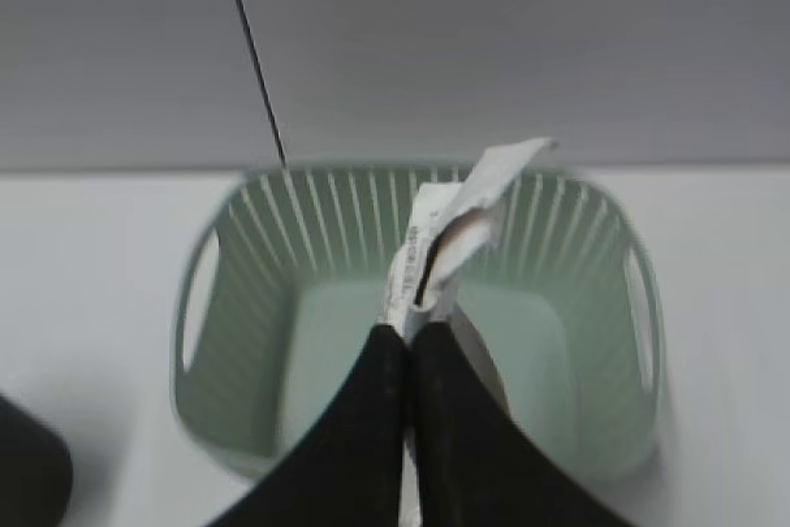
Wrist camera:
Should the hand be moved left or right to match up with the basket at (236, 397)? left
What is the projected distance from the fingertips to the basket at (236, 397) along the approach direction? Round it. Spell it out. fifteen centimetres
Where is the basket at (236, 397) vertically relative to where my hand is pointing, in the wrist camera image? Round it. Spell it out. twelve centimetres down
